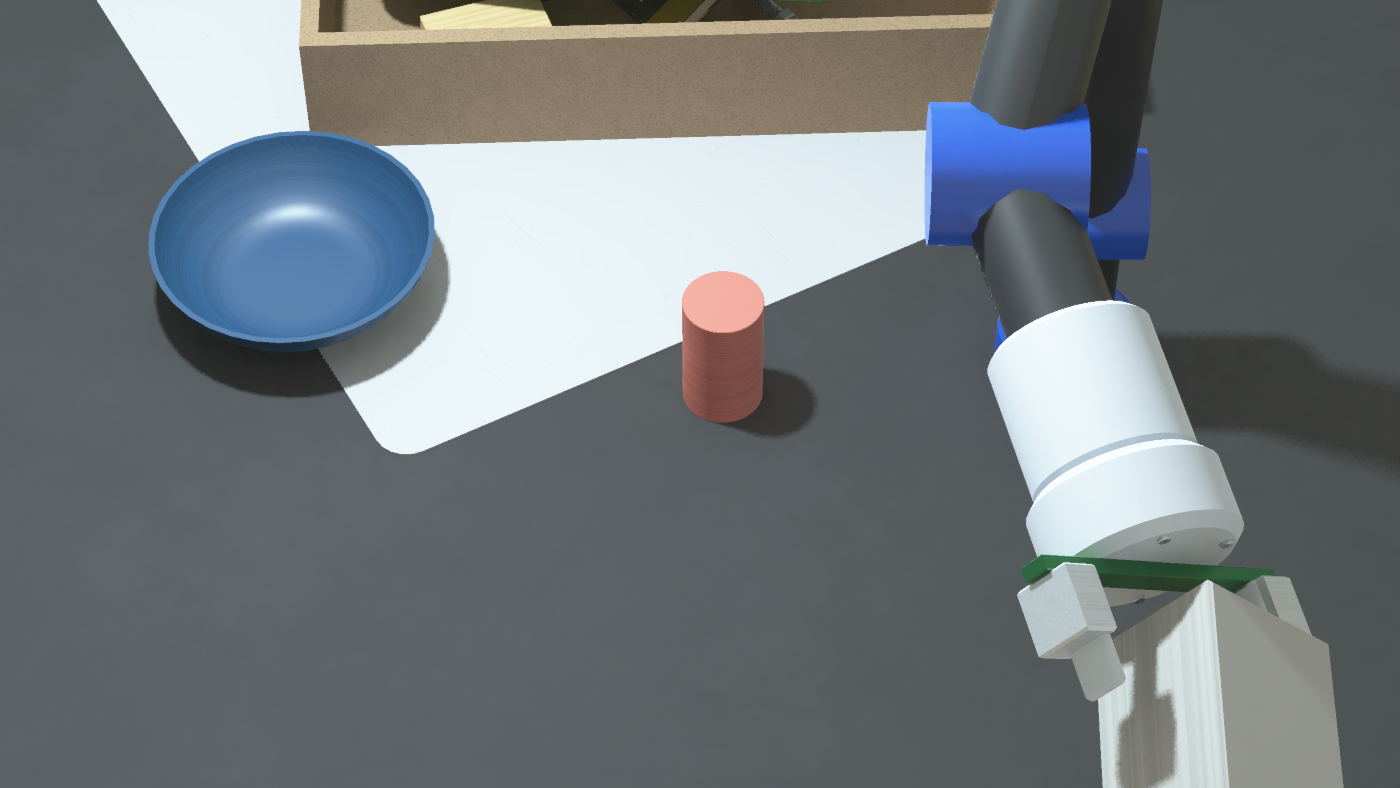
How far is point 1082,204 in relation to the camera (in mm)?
1245

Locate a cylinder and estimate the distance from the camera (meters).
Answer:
(722, 346), 1.648 meters

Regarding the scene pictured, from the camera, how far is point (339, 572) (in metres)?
1.64

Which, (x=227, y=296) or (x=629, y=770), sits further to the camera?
(x=227, y=296)

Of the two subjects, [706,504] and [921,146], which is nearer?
[706,504]

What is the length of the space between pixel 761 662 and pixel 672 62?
0.34 m

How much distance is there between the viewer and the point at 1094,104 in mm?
1527

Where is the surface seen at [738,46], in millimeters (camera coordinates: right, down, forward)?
(20, -179, 1765)

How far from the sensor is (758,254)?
1.76 metres

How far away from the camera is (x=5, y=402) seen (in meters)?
1.70

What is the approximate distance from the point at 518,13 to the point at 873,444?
32.5 centimetres

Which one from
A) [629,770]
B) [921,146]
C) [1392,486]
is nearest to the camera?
[629,770]

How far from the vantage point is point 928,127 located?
1.27 m

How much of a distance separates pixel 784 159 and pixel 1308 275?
27.9 centimetres

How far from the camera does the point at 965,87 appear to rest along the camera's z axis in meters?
1.79

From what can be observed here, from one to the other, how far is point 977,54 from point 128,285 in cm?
45.2

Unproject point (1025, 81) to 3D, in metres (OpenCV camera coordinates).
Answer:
(0.118, -0.114, 1.248)

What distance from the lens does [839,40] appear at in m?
1.76
